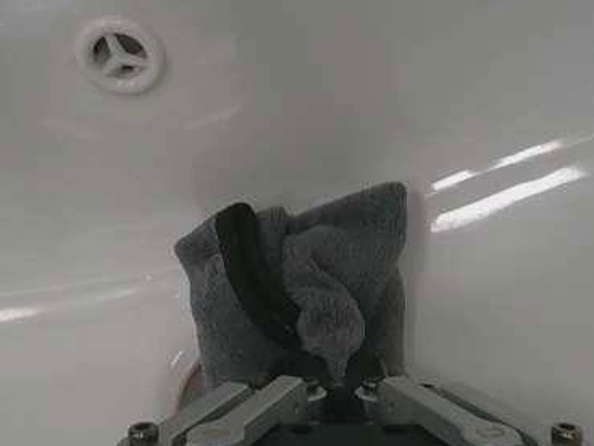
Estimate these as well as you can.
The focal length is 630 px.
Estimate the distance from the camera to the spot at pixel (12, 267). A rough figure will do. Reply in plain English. Measured from the camera, the spot at pixel (12, 267) is 0.27 metres away.
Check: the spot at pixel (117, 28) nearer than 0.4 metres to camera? yes
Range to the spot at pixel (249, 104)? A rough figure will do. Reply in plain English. The spot at pixel (249, 104) lies at roughly 0.22 metres from the camera.
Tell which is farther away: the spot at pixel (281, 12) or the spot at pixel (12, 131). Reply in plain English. Of the spot at pixel (281, 12) and the spot at pixel (12, 131), the camera is farther from the spot at pixel (12, 131).
